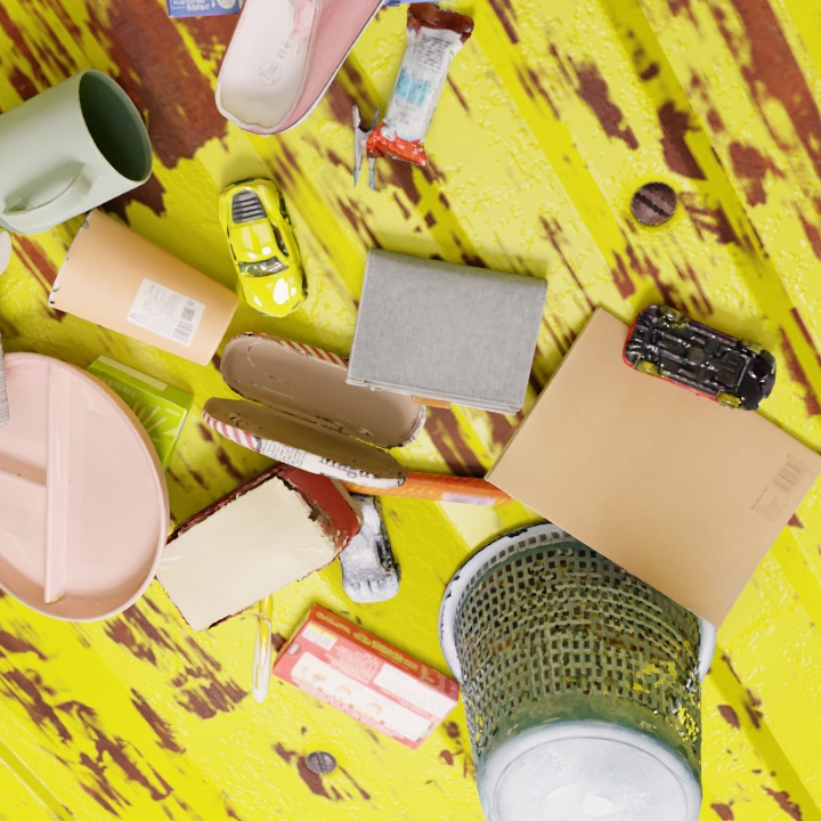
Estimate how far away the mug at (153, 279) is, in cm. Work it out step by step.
Opposite edges: (65, 255), (224, 335)
Real size ≈ 13.0 cm
Apparent size = √((224 − 65)² + (335 − 255)²) = 178 px
Focal length ≈ 1050 px
Depth = focal length × real size ÷ apparent size = 1050 × 13.0 ÷ 178 = 76.7 cm
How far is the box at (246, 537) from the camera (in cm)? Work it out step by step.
Opposite edges: (167, 596), (344, 489)
Real size ≈ 16.4 cm
Apparent size = √((344 − 167)² + (596 − 489)²) = 207 px
Depth = focal length × real size ÷ apparent size = 1050 × 16.4 ÷ 207 = 83.2 cm
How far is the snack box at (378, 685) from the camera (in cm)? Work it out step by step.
Opposite edges: (291, 637), (442, 721)
Real size ≈ 15.4 cm
Apparent size = √((442 − 291)² + (721 − 637)²) = 173 px
Depth = focal length × real size ÷ apparent size = 1050 × 15.4 ÷ 173 = 93.5 cm
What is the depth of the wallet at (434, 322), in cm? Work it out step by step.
Opposite edges: (356, 316), (535, 349)
Real size ≈ 13.1 cm
Apparent size = √((535 − 356)² + (349 − 316)²) = 182 px
Depth = focal length × real size ÷ apparent size = 1050 × 13.1 ÷ 182 = 75.6 cm
